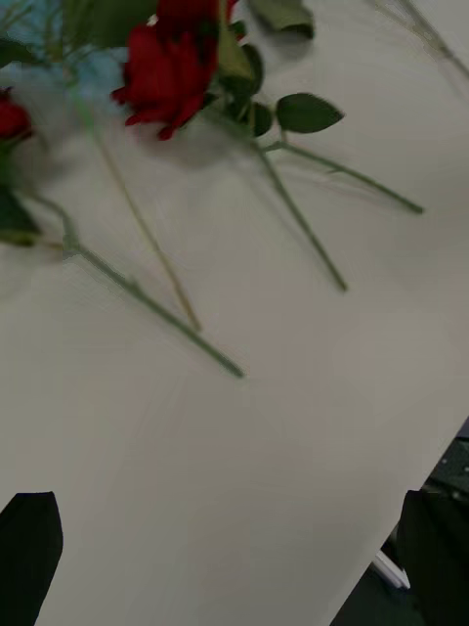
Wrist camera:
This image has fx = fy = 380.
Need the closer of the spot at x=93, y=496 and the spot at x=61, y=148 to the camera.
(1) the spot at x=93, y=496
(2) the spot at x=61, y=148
(1) the spot at x=93, y=496
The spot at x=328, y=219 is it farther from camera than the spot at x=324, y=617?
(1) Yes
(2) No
(1) Yes
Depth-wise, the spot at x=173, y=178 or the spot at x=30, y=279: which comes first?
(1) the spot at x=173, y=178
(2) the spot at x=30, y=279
(2) the spot at x=30, y=279
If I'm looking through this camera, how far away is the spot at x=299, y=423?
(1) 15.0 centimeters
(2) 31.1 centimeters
(2) 31.1 centimeters
